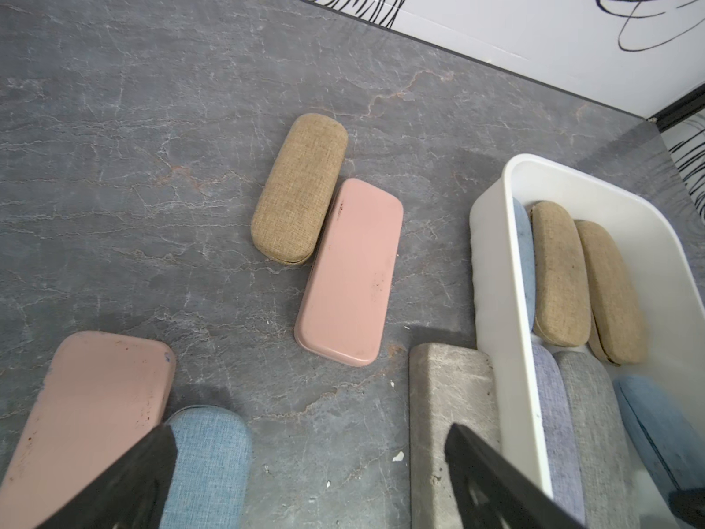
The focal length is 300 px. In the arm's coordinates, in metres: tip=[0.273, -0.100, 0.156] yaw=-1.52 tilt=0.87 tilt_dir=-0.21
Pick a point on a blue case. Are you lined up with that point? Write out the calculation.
Blue case: pixel (208, 462)
Where the gripper would land if lowered straight down: (255, 407)
Offset right in the image ≈ -0.031 m
Offset up in the image ≈ -0.026 m
Image right, in the arm's axes = (cos(yaw), sin(yaw)) = (cos(-1.52), sin(-1.52)) = (0.051, -0.999)
Image up, in the arm's axes = (-sin(yaw), cos(yaw)) = (0.999, 0.051)
Move = offset right × image right + offset up × image up = -0.031 × (0.051, -0.999) + (-0.026) × (0.999, 0.051) = (-0.028, 0.030) m
New position = tip + move = (0.273, -0.100) + (-0.028, 0.030) = (0.245, -0.070) m
Length of the move = √((-0.028)² + 0.030²) = 0.041 m
Lined up (within 0.02 m)? 0.041 ≥ 0.02, so no
